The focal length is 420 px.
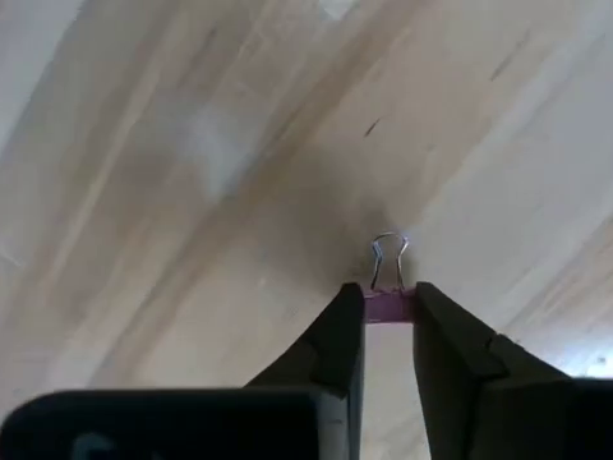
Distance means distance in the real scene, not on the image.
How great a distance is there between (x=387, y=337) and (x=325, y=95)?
6.8 cm

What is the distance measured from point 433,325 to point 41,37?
99 millimetres

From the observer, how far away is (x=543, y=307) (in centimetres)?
11.4

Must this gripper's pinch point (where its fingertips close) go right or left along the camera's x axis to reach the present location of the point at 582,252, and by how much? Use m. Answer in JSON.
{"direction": "right", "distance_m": 0.056}

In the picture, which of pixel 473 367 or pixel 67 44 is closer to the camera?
pixel 473 367

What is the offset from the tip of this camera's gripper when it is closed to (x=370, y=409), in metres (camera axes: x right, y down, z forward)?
(-0.002, 0.036, 0.016)

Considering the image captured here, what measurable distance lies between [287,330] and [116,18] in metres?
0.08

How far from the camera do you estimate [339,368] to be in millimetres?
63

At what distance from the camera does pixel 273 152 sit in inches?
3.87

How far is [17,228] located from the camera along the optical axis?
103 mm

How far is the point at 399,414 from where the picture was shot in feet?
0.41

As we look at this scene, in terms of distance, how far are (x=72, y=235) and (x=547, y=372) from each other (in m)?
0.10

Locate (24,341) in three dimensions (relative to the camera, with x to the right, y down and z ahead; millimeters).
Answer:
(-72, 29, 113)

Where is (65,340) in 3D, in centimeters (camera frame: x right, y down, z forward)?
(-6.2, 2.9, 11.3)

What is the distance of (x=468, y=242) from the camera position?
0.11 m

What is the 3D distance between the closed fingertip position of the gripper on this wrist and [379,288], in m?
0.004

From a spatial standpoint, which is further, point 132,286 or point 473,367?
point 132,286

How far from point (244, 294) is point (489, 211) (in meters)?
0.07

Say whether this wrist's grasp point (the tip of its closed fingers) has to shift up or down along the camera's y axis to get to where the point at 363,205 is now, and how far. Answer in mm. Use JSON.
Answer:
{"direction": "up", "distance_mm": 25}

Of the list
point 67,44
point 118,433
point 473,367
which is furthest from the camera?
point 67,44

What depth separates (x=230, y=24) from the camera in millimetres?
90

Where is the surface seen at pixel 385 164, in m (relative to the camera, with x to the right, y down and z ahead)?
(0.019, -0.016, 0.100)

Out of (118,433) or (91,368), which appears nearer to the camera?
(118,433)

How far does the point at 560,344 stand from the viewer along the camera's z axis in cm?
11.8

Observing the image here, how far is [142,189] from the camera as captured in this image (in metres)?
0.10

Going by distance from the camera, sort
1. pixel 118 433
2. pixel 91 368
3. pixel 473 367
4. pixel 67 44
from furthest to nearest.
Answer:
pixel 91 368, pixel 67 44, pixel 473 367, pixel 118 433

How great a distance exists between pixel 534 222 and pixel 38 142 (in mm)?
122
